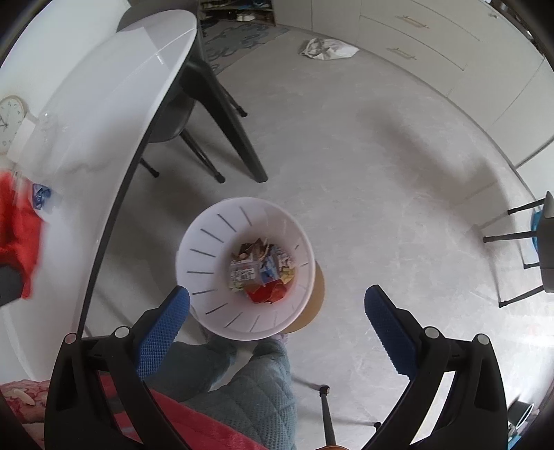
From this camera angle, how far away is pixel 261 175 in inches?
34.42

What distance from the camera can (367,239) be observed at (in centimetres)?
83.7

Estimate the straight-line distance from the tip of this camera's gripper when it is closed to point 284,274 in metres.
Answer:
0.422

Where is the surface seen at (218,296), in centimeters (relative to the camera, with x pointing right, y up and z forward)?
(-13.0, -15.1, 44.7)

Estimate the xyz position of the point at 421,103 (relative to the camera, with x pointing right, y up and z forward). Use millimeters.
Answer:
(928, 800, 957)

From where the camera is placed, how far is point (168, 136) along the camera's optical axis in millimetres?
590

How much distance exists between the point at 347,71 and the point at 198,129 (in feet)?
3.344

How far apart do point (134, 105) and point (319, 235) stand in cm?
78.5

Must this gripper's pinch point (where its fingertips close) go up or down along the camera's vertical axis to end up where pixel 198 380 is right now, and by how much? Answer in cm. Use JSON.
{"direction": "down", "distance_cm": 37.4}

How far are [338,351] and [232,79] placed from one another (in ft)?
5.370

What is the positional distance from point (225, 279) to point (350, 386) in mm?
744

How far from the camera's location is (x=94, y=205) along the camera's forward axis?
0.511 feet

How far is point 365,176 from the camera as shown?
0.898 m

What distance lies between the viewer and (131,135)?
0.169m

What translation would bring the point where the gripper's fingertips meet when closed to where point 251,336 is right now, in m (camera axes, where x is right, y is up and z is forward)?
(-0.044, -0.146, 0.196)

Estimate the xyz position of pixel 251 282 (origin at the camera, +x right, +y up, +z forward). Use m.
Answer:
(-0.062, -0.135, 0.516)

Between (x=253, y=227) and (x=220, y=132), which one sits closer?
(x=253, y=227)

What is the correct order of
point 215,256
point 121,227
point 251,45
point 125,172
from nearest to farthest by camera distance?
point 125,172, point 215,256, point 121,227, point 251,45

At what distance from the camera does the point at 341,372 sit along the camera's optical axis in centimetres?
72.5

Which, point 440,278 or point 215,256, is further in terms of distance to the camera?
point 440,278

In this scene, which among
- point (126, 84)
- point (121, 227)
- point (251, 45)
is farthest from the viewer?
point (251, 45)

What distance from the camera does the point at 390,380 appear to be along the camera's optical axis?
680 millimetres

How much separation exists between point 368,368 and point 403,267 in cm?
46.8

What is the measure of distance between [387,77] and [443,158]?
0.674 metres

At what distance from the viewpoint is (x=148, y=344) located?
6.0 cm

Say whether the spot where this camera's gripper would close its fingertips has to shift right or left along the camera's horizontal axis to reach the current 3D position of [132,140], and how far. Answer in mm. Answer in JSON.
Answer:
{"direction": "left", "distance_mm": 147}
